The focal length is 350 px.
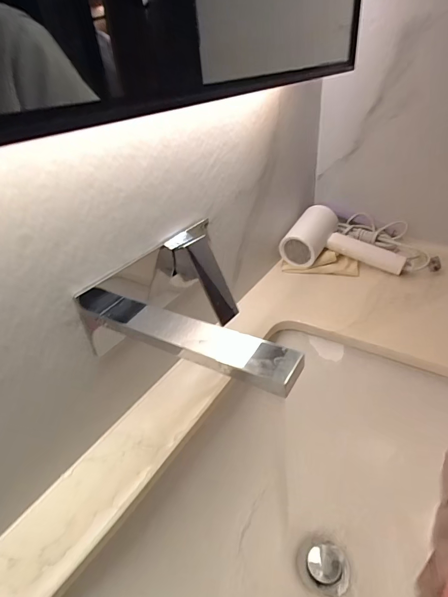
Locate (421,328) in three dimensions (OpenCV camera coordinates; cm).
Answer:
(29.5, 4.5, 51.7)

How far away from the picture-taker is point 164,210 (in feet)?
1.277

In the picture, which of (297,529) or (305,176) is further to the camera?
(305,176)

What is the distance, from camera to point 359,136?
662mm

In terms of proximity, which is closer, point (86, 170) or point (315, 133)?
point (86, 170)

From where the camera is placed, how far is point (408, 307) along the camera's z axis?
1.839 feet

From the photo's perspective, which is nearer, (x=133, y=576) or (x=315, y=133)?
(x=133, y=576)

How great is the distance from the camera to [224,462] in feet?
1.551

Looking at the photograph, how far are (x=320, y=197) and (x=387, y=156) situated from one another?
0.149 metres

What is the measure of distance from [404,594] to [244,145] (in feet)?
1.864

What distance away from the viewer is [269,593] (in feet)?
1.230

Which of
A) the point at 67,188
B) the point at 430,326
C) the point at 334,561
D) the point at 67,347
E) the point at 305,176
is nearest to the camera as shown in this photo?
the point at 67,188

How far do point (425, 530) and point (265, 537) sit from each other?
0.187m

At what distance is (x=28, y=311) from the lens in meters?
0.283

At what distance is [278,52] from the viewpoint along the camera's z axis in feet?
3.051

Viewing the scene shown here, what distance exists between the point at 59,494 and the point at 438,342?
0.506 m

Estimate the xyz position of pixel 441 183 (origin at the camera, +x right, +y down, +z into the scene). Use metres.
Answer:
(0.456, -0.241, 0.724)

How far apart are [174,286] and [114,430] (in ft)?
0.606

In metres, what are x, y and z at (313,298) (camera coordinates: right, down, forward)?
(0.153, 0.000, 0.595)

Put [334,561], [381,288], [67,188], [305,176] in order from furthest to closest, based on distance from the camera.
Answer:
[305,176] → [381,288] → [334,561] → [67,188]

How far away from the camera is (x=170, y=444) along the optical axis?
38.4 centimetres

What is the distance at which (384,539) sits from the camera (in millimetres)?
410

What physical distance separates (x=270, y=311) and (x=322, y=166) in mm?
349
